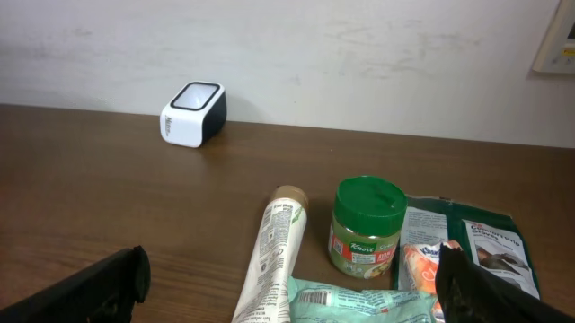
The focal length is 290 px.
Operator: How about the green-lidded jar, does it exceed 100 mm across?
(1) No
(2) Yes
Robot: (1)
